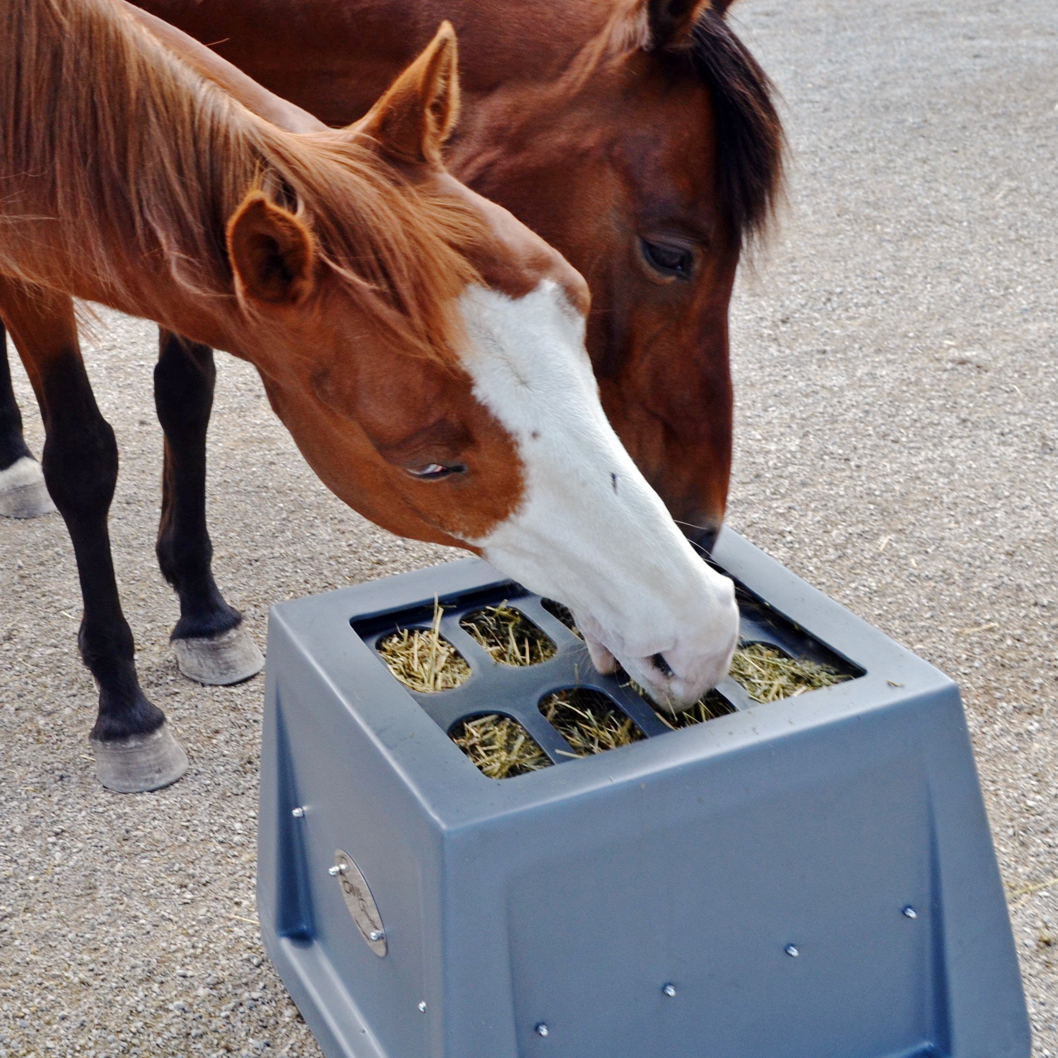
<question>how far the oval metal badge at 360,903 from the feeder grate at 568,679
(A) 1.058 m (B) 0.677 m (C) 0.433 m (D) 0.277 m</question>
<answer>D</answer>
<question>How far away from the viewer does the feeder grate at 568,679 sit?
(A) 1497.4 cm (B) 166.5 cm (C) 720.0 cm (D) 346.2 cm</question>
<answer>B</answer>
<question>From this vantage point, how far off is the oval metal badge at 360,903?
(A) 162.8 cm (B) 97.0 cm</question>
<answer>A</answer>
